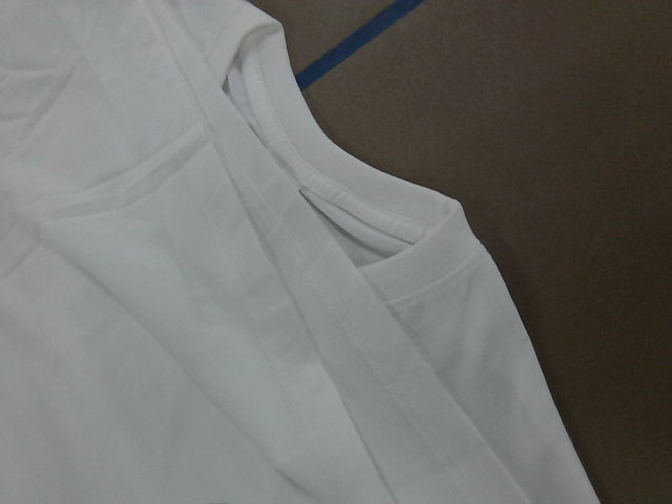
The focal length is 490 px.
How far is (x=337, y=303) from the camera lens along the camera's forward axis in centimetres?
24.2

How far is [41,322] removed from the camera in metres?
0.29

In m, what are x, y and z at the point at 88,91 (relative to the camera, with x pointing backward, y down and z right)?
(-0.304, -0.100, -0.156)

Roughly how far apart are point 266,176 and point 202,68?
0.08 meters

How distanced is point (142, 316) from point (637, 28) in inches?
11.41

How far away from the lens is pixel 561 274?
220mm

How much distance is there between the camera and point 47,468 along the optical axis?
10.97 inches

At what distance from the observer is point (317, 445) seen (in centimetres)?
23.6

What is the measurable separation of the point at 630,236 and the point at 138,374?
0.26 metres

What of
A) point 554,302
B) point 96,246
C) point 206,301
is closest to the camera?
point 554,302

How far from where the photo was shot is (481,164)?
23.5 cm

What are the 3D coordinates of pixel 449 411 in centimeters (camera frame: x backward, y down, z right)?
(-22.3, 7.4, 5.2)

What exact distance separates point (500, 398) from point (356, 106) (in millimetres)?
160

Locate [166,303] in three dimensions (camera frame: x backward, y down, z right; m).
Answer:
(-0.269, 0.030, -0.095)

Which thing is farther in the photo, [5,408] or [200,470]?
[5,408]

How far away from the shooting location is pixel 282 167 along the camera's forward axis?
0.26 m

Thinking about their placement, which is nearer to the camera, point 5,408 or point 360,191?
point 360,191

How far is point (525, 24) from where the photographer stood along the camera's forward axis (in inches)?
9.37

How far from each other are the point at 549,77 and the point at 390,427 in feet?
0.60

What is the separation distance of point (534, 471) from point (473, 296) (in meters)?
0.08

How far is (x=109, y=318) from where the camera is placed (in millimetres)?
278

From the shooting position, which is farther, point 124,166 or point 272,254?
point 124,166

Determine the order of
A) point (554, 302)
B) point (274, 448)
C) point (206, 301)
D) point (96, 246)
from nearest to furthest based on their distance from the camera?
point (554, 302), point (274, 448), point (206, 301), point (96, 246)
